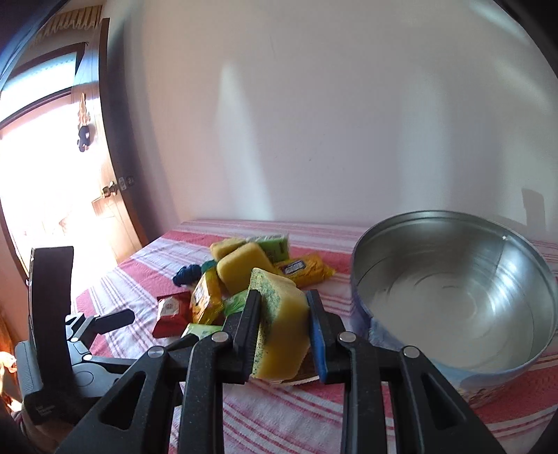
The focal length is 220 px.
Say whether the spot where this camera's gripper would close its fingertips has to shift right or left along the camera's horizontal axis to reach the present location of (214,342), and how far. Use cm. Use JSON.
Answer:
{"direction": "left", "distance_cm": 2.4}

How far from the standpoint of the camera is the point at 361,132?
318 mm

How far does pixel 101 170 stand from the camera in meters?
0.782

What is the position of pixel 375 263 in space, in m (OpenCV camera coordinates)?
(0.124, 0.033, 0.247)

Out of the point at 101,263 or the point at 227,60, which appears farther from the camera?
the point at 101,263

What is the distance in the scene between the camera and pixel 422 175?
290 millimetres

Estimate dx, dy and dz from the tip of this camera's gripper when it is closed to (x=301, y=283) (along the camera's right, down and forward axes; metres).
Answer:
(0.032, 0.021, 0.134)

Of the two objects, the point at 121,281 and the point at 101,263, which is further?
the point at 101,263

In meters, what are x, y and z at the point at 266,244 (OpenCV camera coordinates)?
(-0.011, 0.011, 0.296)

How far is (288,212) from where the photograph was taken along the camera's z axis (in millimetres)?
494

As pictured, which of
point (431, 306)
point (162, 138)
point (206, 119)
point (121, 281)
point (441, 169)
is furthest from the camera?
point (162, 138)

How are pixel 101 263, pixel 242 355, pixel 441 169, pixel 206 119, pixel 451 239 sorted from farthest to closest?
pixel 101 263, pixel 206 119, pixel 441 169, pixel 451 239, pixel 242 355

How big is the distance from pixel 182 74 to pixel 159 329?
62.9cm

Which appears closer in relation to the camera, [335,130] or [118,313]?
[118,313]

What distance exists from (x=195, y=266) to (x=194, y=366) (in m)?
0.283

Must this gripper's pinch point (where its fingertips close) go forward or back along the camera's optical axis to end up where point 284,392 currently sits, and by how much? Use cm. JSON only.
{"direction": "forward", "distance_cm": 2.5}

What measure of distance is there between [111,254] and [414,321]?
1.393 m

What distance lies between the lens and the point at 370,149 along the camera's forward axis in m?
0.325

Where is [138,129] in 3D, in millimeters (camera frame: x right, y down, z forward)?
(-563, -446, 699)

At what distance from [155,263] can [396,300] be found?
19.47 inches

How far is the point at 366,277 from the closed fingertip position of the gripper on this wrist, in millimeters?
159

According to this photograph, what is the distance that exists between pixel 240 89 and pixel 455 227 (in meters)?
0.481

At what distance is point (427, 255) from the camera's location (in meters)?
0.242

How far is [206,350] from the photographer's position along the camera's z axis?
7.0 cm

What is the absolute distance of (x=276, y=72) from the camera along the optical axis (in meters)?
0.335

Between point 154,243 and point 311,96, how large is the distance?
56.7cm

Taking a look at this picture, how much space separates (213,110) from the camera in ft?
1.523
